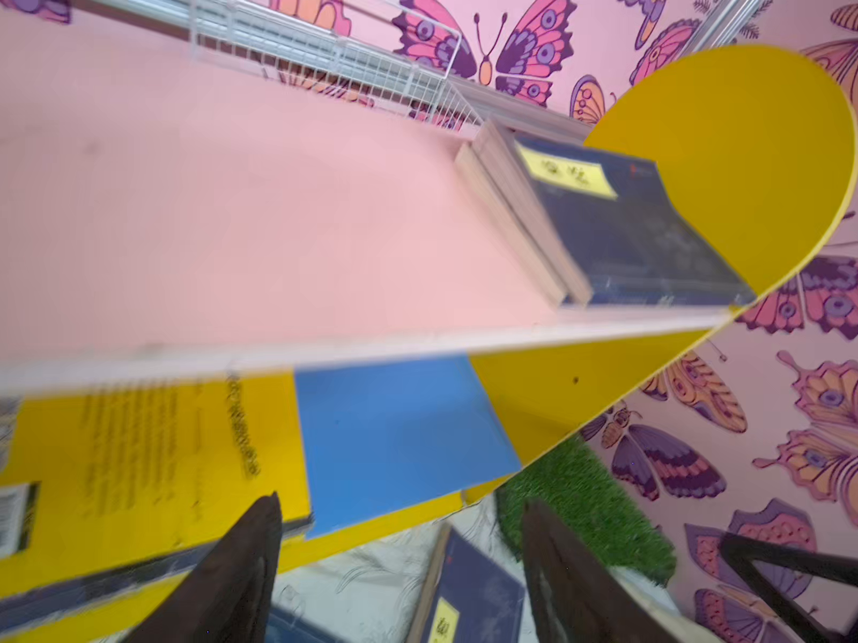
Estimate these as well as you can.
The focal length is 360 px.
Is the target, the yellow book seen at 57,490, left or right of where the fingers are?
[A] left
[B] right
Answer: [A] left
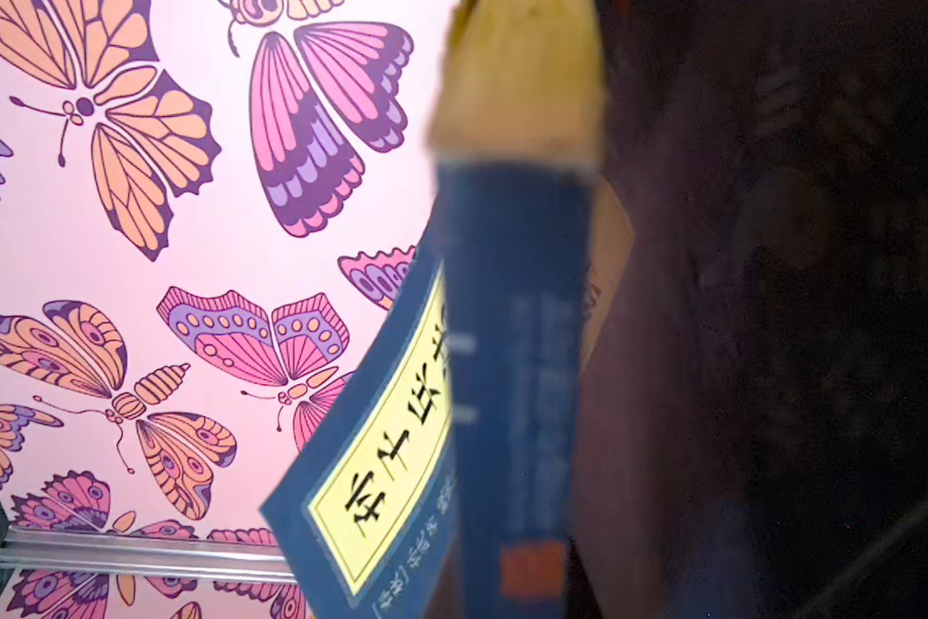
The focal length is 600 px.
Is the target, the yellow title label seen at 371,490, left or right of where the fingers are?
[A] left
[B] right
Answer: [A] left
